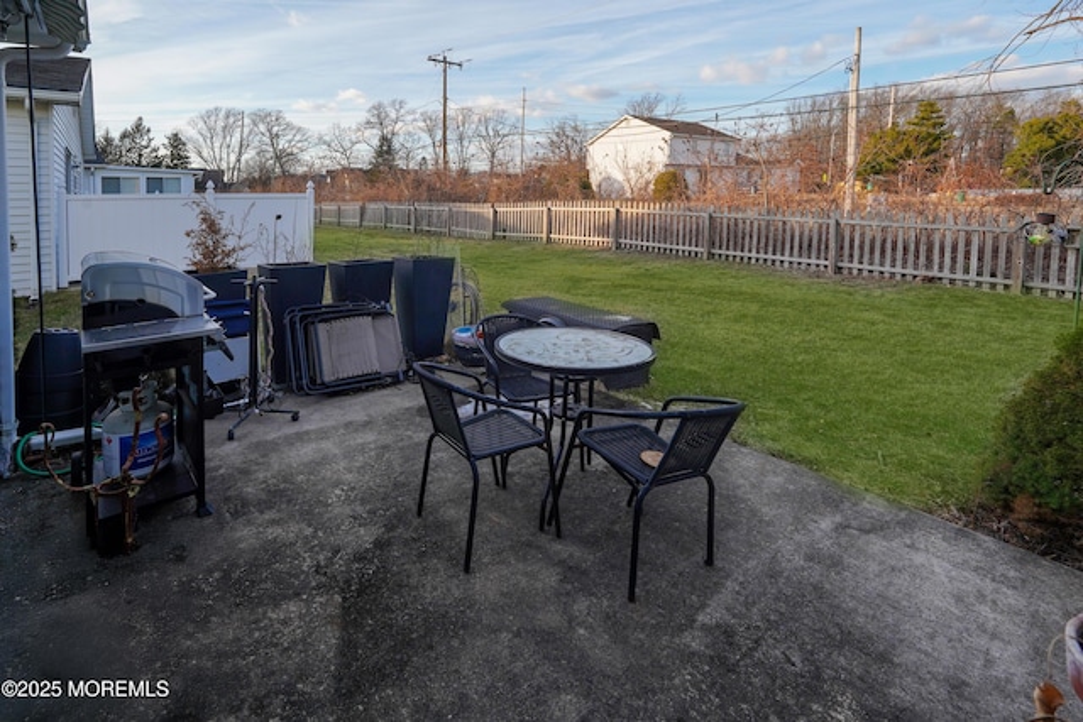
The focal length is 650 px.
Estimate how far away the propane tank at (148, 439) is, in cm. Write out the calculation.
Endpoints: (145, 381), (145, 476)
True span ~ 39.0 cm
Span in the image = 476 - 381 = 95 px
Distance from the camera = focal length * true span / span in the image = 650 * 39.0 / 95 = 266.8 cm
